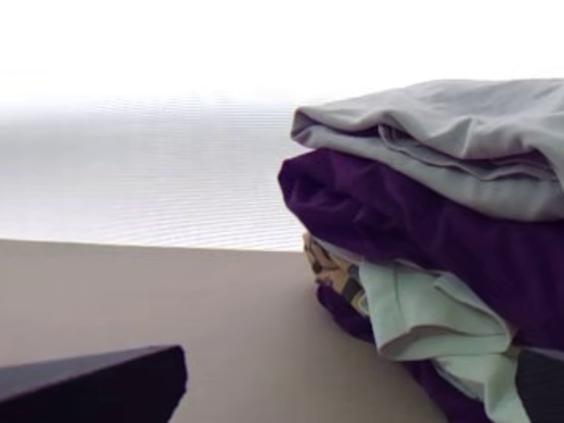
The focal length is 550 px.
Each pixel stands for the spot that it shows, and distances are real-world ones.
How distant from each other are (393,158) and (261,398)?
6.74 inches

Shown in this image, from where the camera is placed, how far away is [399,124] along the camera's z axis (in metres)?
0.329

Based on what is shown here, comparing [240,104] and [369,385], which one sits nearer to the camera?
[369,385]

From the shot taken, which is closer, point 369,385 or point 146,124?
point 369,385

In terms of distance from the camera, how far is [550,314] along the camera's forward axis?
235 millimetres

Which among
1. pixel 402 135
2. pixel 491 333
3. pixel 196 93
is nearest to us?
pixel 491 333

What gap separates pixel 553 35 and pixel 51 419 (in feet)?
2.177

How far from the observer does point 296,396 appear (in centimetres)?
33.0

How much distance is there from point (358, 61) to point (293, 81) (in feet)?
0.259

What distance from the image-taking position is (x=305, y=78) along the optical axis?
620 millimetres

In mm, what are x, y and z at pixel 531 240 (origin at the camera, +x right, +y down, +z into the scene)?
(123, 14, 250)

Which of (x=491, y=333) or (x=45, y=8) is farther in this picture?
(x=45, y=8)

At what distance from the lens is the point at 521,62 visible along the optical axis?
588mm

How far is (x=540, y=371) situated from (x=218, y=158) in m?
0.586

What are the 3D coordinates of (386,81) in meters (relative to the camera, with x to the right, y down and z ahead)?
(0.119, -0.151, 0.612)

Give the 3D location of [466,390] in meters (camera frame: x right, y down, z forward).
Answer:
(0.104, 0.104, 0.290)

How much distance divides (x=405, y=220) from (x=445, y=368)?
9.1cm

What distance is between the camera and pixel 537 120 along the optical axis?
0.243 m

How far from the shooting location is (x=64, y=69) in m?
0.644

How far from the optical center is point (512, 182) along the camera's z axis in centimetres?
25.9

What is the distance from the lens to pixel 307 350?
0.386 meters

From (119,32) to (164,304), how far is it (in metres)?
0.352

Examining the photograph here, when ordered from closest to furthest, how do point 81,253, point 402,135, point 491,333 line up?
point 491,333 < point 402,135 < point 81,253
